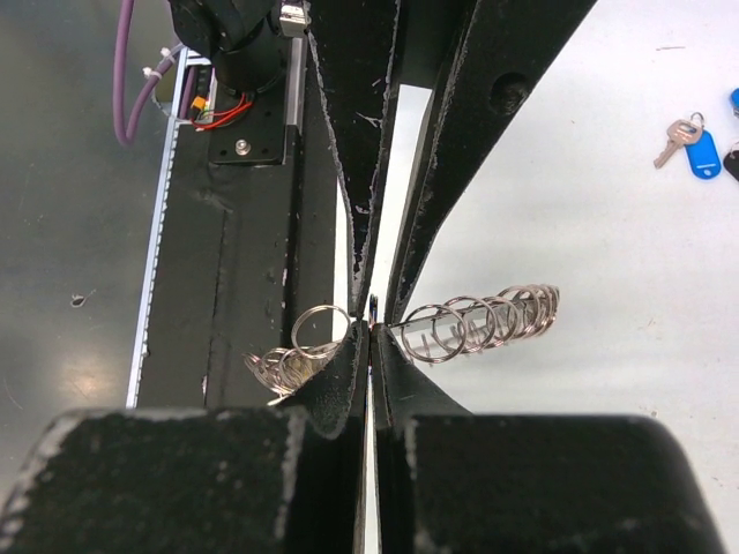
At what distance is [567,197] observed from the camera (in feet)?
1.274

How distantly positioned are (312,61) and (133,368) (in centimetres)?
34.0

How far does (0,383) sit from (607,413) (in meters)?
0.500

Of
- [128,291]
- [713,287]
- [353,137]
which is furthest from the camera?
[128,291]

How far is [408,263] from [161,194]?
362mm

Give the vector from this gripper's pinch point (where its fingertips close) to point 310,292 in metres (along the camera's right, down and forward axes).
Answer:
(-0.054, -0.006, 0.238)

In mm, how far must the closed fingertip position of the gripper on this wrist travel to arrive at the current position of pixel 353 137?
66

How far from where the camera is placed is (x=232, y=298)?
1.261ft

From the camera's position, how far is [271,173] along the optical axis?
414 millimetres

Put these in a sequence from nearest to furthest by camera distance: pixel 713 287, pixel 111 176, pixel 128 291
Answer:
pixel 713 287 < pixel 128 291 < pixel 111 176

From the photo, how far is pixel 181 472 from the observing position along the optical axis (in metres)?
0.032

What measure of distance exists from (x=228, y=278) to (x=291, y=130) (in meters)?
0.151

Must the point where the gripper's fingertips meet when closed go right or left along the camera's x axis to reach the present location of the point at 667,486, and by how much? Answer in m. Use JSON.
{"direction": "right", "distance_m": 0.022}

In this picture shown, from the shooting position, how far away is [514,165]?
40.1 cm

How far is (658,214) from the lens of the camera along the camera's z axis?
378 mm

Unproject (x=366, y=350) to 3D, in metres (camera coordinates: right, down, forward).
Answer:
(-0.002, 0.018, 0.116)

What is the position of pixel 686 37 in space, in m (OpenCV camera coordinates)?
(0.293, -0.228, 0.420)

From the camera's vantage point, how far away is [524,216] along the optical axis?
1.271ft

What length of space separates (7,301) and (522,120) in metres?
0.495

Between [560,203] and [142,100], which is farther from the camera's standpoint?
[142,100]

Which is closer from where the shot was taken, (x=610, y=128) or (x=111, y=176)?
(x=610, y=128)

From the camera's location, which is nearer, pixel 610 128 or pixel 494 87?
pixel 494 87

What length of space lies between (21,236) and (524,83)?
48.7 cm

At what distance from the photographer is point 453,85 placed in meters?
0.096

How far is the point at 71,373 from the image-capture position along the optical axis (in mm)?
381

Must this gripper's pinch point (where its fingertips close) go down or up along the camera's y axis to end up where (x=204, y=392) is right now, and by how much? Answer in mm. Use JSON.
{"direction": "down", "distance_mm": 75}

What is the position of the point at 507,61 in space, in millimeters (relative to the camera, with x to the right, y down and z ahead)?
(27, -44, 91)
